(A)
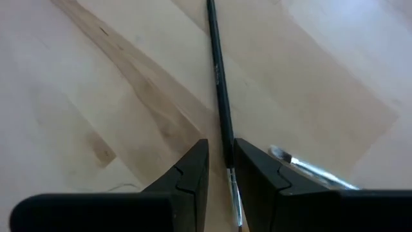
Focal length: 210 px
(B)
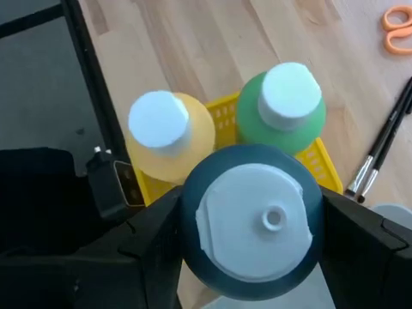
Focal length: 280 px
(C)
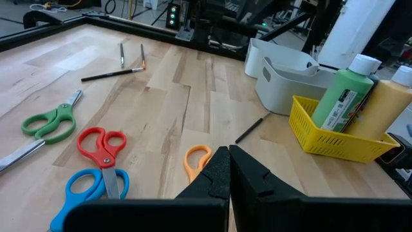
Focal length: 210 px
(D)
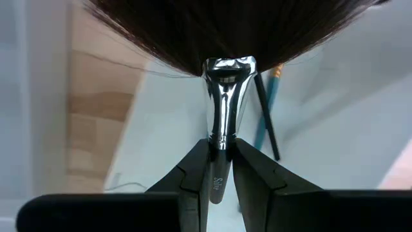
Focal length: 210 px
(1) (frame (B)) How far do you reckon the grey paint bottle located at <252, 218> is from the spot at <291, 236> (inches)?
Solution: ~0.4 inches.
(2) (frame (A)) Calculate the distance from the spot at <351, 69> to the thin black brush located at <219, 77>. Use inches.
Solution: ~3.1 inches.
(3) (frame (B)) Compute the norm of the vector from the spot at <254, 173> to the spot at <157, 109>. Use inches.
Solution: ~2.6 inches.
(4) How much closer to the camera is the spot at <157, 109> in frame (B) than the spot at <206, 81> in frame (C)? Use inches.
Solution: 14.9 inches.
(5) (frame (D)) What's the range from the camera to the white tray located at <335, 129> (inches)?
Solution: ~7.5 inches.
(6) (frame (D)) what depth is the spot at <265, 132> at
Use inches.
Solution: ~7.0 inches.
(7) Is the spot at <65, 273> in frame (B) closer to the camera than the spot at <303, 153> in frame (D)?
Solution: Yes.
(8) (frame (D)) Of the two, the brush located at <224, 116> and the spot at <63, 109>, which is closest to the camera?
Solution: The brush located at <224, 116>.
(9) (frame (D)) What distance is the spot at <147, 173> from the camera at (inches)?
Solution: ~6.7 inches.
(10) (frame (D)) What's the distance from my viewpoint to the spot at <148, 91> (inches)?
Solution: ~5.9 inches.
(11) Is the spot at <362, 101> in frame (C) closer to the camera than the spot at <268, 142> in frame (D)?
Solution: No.
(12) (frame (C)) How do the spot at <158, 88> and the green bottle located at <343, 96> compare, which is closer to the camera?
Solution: The green bottle located at <343, 96>.
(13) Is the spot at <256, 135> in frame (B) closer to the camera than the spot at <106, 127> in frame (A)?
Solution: No.
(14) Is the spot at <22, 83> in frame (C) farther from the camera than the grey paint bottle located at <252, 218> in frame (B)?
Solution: Yes.
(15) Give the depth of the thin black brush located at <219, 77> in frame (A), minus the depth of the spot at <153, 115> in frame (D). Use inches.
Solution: -1.3 inches.
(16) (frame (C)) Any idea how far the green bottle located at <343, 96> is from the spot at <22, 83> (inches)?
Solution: ~19.4 inches.
